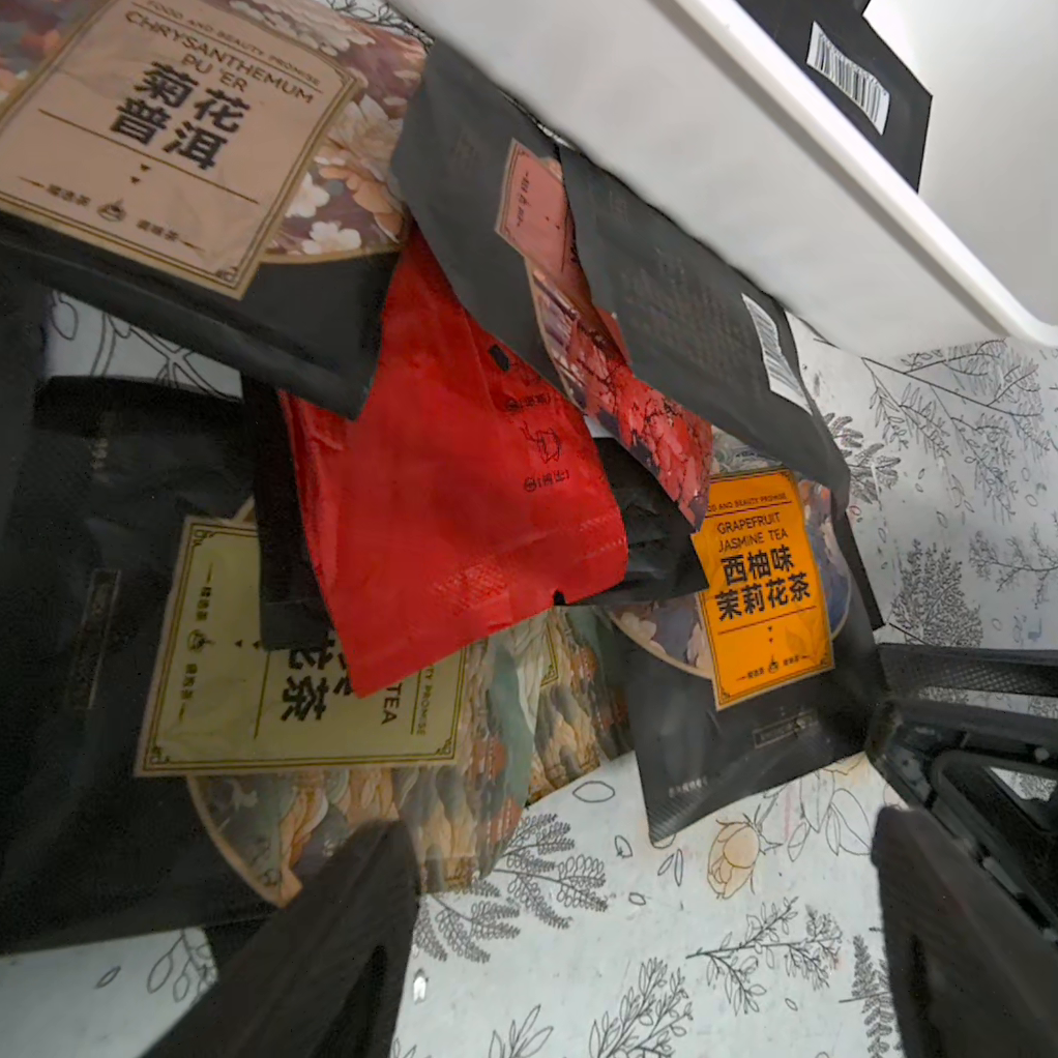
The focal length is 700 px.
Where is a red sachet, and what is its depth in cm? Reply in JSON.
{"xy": [465, 525], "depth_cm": 11.3}
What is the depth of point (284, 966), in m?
0.067
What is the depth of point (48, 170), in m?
0.098
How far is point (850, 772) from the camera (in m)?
0.216
